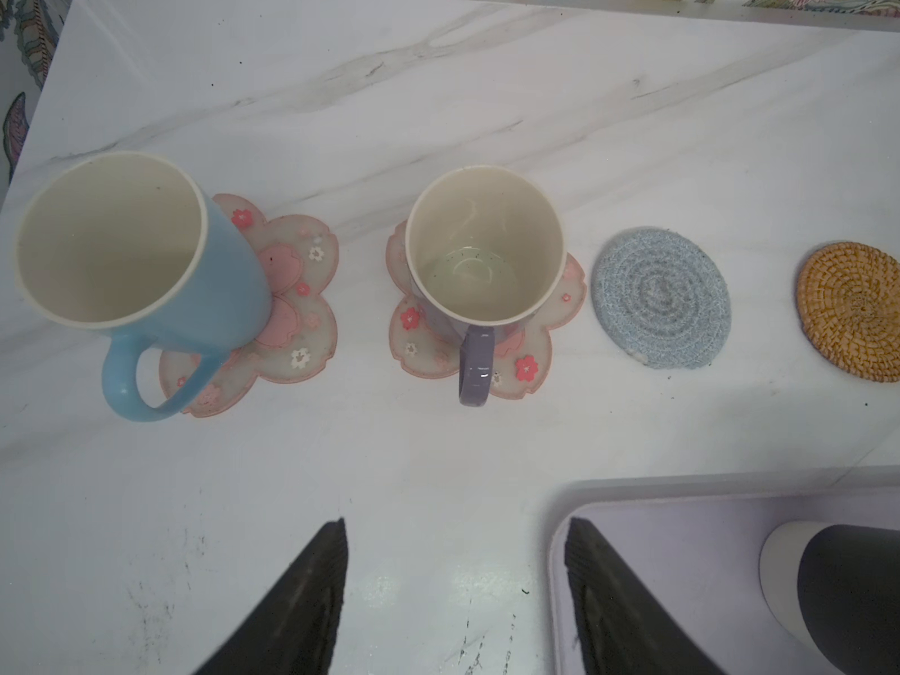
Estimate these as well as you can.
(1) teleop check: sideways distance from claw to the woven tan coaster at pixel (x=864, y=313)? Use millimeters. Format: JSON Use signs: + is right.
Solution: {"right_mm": 319}
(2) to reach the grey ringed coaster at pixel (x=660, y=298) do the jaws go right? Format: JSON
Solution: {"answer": true}
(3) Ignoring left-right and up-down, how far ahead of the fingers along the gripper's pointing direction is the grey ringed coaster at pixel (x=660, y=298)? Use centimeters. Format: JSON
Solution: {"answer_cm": 20.6}
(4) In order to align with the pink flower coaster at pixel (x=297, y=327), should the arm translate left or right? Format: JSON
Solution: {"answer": "left"}
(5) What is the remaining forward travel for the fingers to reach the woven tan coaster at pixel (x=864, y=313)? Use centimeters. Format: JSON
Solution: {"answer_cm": 20.8}
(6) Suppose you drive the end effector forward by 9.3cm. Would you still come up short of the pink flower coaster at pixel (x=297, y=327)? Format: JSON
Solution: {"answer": true}
